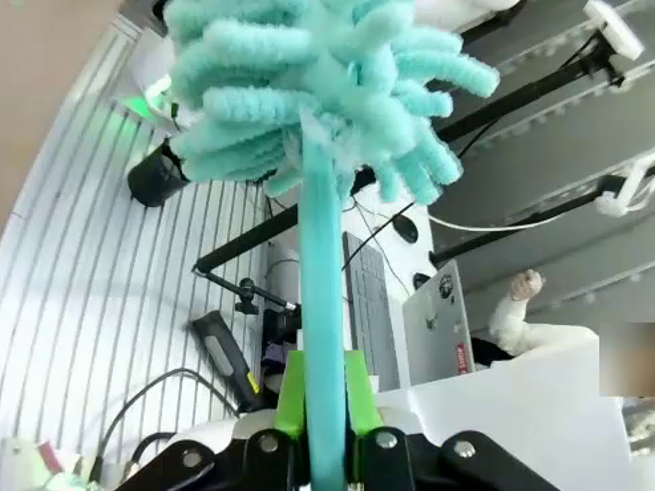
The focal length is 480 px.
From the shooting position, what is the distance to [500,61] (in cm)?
351.4

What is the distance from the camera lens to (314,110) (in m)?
0.114

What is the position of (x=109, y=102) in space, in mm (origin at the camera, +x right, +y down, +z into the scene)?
(-395, -264, 788)

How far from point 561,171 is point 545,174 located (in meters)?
0.114

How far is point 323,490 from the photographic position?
10.2cm

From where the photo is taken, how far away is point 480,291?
9.314 feet

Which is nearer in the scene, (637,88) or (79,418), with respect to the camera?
(79,418)

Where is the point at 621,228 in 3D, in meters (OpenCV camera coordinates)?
(1.617, -0.106, 2.309)

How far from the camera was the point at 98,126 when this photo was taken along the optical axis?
0.752 m

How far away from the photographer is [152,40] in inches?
35.84

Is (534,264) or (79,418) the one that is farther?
(534,264)

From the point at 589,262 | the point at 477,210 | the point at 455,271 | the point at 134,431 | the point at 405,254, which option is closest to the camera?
the point at 134,431

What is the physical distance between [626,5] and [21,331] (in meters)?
3.984

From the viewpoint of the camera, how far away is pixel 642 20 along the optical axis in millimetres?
2683

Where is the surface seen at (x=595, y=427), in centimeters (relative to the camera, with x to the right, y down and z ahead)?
(27.9, 18.6, 41.8)

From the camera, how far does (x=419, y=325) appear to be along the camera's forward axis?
42.41 inches

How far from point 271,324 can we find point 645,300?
6.853 ft

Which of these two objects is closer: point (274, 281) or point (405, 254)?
point (274, 281)

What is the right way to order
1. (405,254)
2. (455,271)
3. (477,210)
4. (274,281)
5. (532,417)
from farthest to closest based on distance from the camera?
(477,210) > (405,254) > (455,271) > (274,281) > (532,417)

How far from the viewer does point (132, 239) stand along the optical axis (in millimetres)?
734

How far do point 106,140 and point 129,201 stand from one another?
120 millimetres

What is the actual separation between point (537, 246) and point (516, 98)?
250.2 cm

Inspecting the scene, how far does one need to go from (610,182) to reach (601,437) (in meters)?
0.908
